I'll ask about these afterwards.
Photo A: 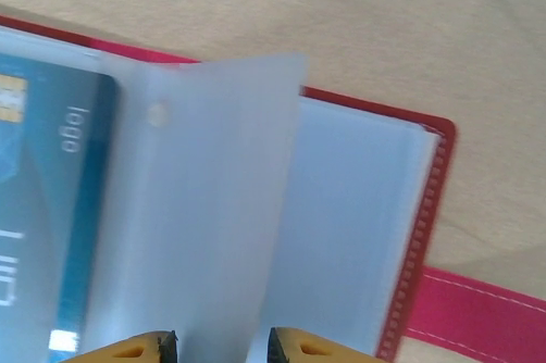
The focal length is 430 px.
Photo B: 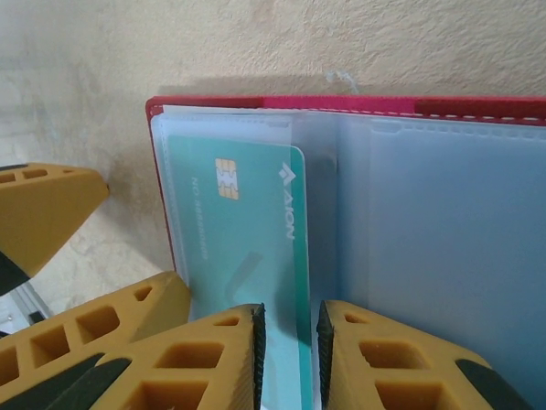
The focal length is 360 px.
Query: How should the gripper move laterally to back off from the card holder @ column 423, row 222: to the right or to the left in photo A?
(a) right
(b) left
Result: b
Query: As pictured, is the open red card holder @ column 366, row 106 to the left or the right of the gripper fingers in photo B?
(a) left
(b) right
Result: b
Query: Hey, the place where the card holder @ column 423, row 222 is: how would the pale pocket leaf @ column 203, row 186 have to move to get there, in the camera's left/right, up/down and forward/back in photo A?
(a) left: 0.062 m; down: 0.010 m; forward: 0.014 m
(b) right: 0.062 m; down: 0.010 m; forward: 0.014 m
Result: b
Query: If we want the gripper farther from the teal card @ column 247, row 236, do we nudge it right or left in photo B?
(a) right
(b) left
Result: a
